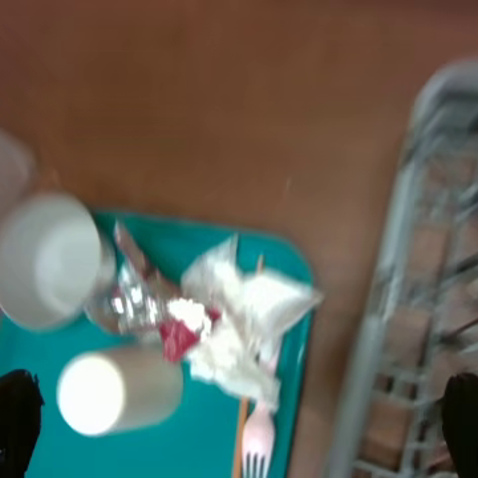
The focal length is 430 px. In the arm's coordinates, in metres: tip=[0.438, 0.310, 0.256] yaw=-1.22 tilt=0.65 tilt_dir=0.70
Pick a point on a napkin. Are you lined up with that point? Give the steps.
Napkin: at (244, 312)
Going straight down, the gripper lands at: (325, 335)
Gap right in the image ≈ -0.061 m
Gap up in the image ≈ 0.018 m
Image right, in the arm's axes = (cos(yaw), sin(yaw)) = (cos(-1.22), sin(-1.22)) = (0.344, -0.939)
Image up, in the arm's axes = (-sin(yaw), cos(yaw)) = (0.939, 0.344)
Move = gap right × image right + gap up × image up = -0.061 × (0.344, -0.939) + 0.018 × (0.939, 0.344) = (-0.004, 0.063) m
New position = tip + move = (0.438, 0.310) + (-0.004, 0.063) = (0.434, 0.373) m
Length of the move = √((-0.004)² + 0.063²) = 0.063 m
Lined up (within 0.02 m)? 0.063 ≥ 0.02, so no
